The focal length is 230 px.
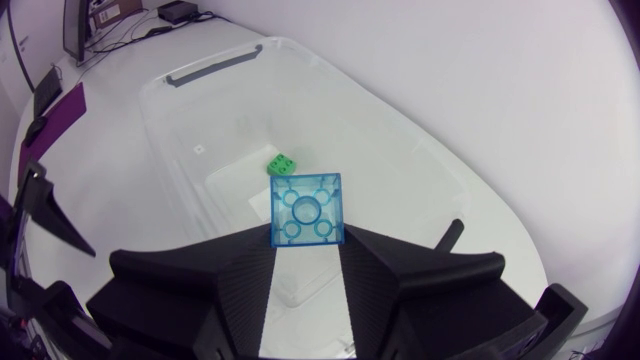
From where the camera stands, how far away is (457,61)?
0.329m

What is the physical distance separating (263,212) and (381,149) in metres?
0.184

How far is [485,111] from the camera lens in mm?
344

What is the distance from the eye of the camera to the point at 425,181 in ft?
0.571

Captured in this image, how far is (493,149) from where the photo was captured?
0.371m

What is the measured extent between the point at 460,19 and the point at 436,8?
0.049 metres

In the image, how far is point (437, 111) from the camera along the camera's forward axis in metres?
0.427

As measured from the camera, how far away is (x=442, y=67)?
1.182ft

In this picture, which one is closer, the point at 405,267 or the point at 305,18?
the point at 405,267

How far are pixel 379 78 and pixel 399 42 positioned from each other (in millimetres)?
106

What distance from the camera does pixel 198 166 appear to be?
1.088 feet

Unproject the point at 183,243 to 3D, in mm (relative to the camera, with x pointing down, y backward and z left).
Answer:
(102, -263, 173)

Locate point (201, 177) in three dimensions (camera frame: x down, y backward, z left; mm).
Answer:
(14, -322, 168)

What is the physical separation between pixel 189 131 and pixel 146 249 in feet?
0.591

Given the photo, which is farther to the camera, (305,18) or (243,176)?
(305,18)

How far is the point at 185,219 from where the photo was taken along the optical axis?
11.10 inches

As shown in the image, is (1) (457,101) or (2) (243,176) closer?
(2) (243,176)

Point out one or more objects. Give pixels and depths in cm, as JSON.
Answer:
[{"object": "translucent blue brick", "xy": [306, 208], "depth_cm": 10.0}, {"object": "green brick", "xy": [283, 164], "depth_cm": 32.8}, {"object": "container", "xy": [215, 65], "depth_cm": 21.9}]
